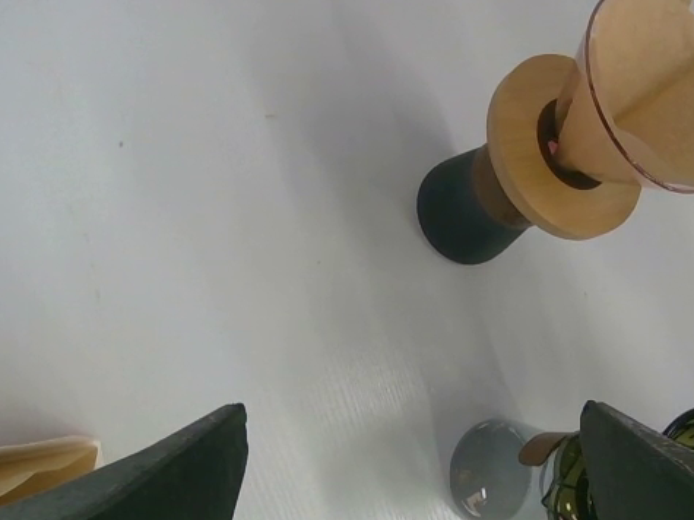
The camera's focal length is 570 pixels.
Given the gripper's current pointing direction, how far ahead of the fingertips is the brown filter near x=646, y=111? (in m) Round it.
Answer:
Approximately 0.25 metres.
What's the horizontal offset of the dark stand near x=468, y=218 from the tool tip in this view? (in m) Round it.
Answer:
My estimate is 0.04 metres right.
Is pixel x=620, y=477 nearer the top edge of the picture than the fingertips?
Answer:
No.
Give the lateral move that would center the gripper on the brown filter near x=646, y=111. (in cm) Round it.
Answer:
Something like 14 centimetres right.
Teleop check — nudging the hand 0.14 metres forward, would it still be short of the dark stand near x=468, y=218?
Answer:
Yes.
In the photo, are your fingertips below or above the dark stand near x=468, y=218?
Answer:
In the photo, the fingertips are below the dark stand near x=468, y=218.
